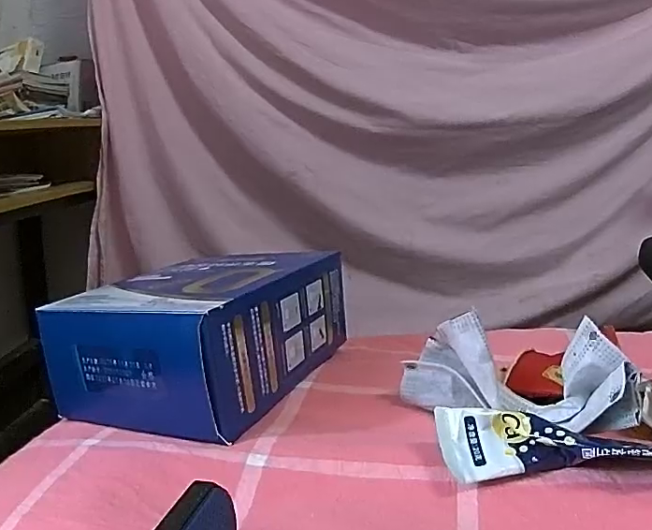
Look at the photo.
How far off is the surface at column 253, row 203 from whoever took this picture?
The surface at column 253, row 203 sits about 121.7 cm away.
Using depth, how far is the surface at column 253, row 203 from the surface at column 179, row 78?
It comes to 32.3 cm.
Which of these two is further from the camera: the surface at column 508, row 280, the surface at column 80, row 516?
That's the surface at column 508, row 280.
